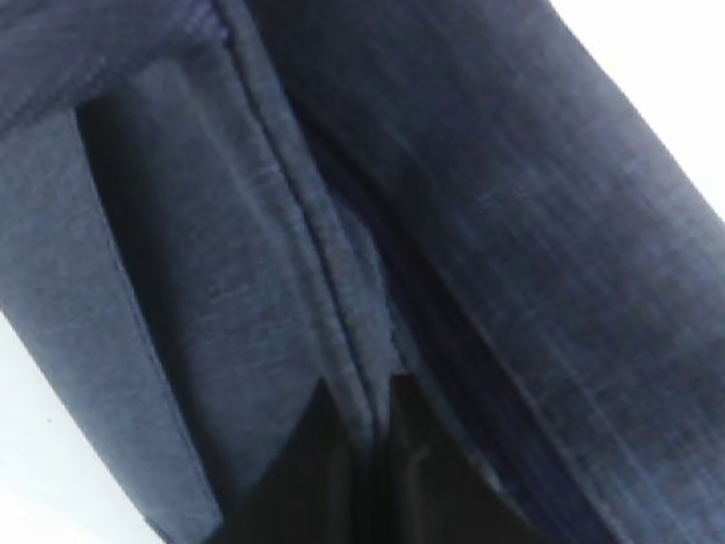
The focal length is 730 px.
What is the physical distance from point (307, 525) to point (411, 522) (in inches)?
0.43

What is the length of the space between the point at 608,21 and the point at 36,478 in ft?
1.01

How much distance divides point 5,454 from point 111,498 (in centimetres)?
3.9

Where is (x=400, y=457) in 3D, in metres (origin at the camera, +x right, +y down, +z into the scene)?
(0.005, 0.023, 0.092)

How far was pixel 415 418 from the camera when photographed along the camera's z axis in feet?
0.33

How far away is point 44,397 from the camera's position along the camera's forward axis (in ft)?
0.85

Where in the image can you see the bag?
(520, 188)

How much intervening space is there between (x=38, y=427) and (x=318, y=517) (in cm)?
21.0

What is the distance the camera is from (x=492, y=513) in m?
0.08

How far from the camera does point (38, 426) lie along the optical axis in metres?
0.26

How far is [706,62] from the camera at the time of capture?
1.192ft

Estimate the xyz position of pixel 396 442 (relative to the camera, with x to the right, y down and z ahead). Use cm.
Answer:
(0.4, 2.2, 9.6)

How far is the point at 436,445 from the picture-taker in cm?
9.4

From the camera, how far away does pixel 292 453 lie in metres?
0.09

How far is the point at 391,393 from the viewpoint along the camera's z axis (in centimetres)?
10.9
